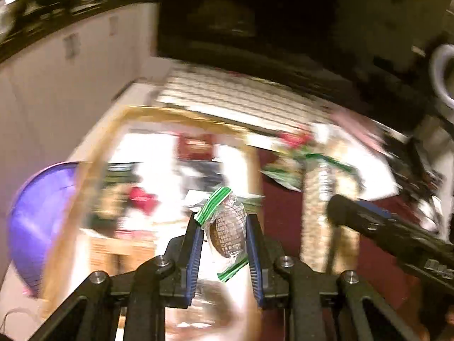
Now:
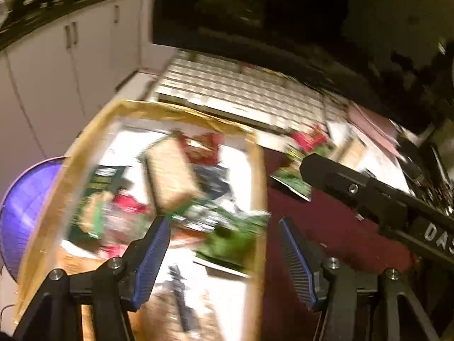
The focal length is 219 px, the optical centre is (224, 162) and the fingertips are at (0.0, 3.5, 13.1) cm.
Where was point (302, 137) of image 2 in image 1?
[290, 136]
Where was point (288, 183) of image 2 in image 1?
[274, 176]
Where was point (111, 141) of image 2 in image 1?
[119, 142]
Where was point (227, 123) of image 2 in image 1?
[222, 126]
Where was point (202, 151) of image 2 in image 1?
[199, 148]
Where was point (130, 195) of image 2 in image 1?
[139, 187]
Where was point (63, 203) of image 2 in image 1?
[82, 195]
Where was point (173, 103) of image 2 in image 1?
[173, 108]
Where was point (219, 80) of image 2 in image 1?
[213, 89]
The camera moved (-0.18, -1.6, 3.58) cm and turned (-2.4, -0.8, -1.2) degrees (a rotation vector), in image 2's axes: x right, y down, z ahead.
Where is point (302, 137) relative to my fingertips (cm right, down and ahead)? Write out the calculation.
Match in image 1: (290, 136)
Lens distortion: small
Corrected for the turn = (290, 136) rotated by (2.4, 0.8, 1.2) degrees = (294, 128)
Parallax in y = 128 − 137 = -9 px, too small to triangulate
Depth by eye ≈ 29.8 cm
Right of the camera ≈ 11.2 cm
Down from the camera ≈ -3.7 cm
From the fingertips = (right, down, depth) − fingertips = (11.2, -3.7, 29.8) − (0.0, 3.5, 13.1) = (11.2, -7.2, 16.7) cm
Between the fingers? no
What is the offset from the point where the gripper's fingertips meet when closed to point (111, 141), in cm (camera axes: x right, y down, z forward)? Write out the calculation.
Match in image 1: (119, 142)
Lens distortion: too large to triangulate
Depth by eye ≈ 24.4 cm
Right of the camera ≈ -14.0 cm
Down from the camera ≈ -2.6 cm
From the fingertips = (right, down, depth) − fingertips = (-14.0, -2.6, 24.4) − (0.0, 3.5, 13.1) = (-14.0, -6.1, 11.3) cm
Between the fingers? no
